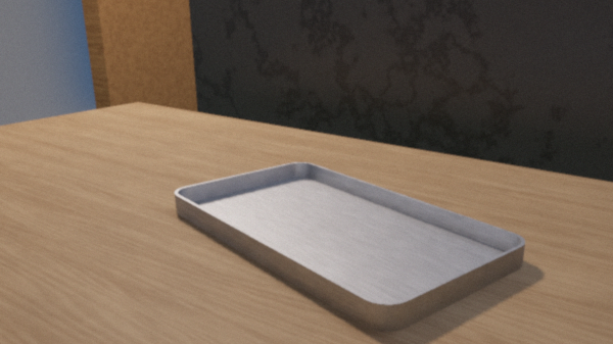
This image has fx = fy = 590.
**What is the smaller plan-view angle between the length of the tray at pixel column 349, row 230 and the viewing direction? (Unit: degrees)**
37

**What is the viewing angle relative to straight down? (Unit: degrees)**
73

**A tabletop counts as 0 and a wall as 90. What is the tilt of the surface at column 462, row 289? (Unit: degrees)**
90

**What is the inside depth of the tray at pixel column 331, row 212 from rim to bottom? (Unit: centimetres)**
2

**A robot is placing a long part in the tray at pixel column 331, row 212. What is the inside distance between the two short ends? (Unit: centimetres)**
33

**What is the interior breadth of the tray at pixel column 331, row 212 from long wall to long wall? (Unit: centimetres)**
18

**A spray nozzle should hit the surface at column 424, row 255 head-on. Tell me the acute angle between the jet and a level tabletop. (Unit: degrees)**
90

